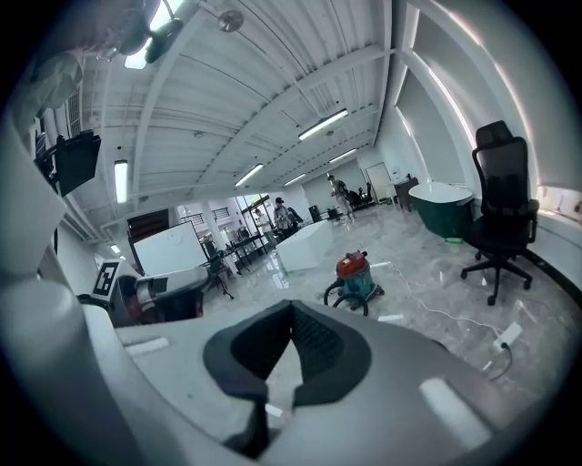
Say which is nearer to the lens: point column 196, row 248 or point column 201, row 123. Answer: point column 201, row 123
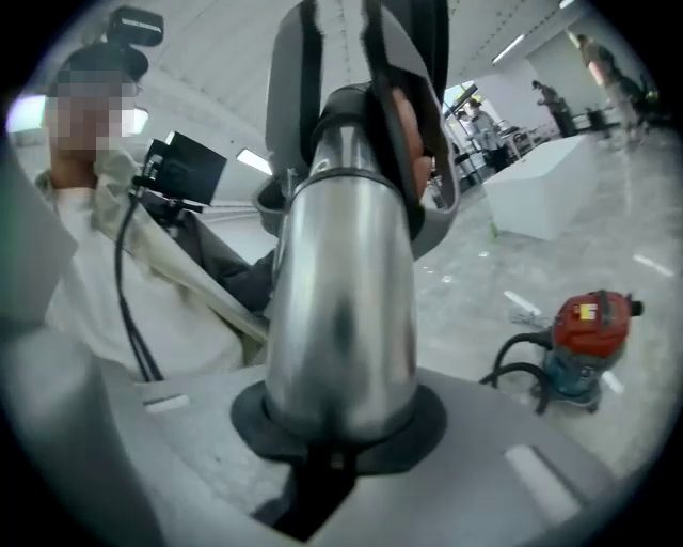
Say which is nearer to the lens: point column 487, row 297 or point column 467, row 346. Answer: point column 467, row 346
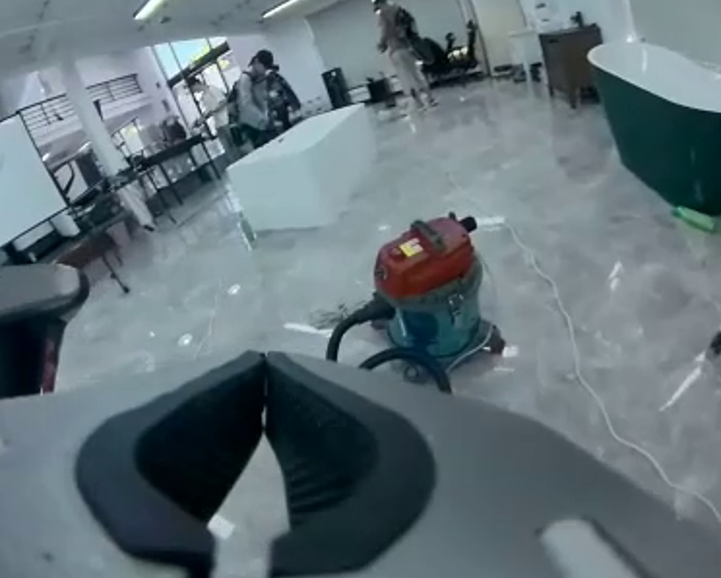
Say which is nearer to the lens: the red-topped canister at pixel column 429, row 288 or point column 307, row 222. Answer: the red-topped canister at pixel column 429, row 288
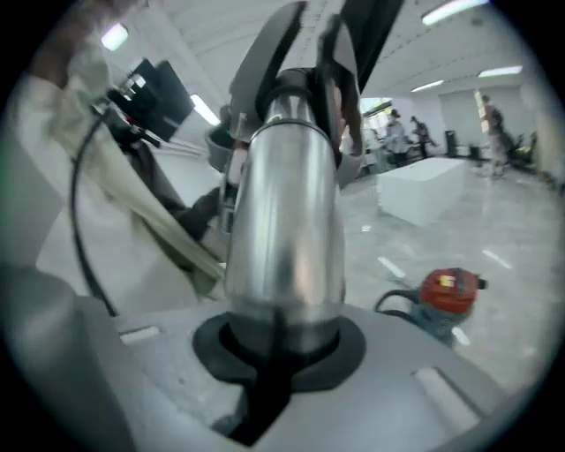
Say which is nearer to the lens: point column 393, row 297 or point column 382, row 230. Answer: point column 393, row 297
